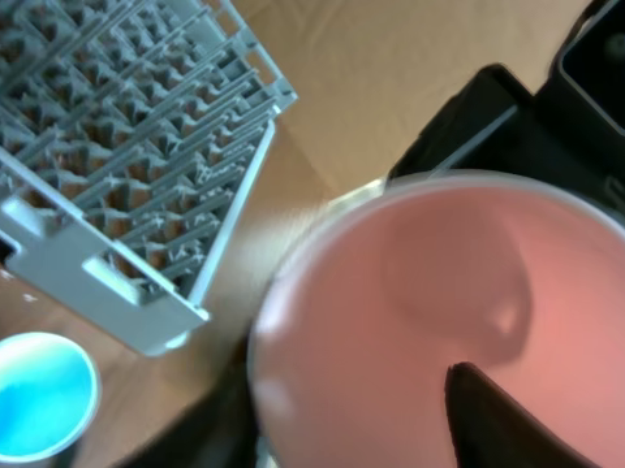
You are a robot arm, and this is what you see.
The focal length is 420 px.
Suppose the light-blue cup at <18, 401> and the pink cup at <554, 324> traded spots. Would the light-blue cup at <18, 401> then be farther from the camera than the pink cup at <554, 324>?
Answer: no
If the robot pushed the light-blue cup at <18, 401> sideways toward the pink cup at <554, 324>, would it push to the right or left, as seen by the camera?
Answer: right
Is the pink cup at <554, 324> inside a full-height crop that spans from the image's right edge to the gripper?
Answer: yes
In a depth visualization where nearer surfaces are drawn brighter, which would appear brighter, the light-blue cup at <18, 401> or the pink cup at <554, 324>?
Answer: the pink cup
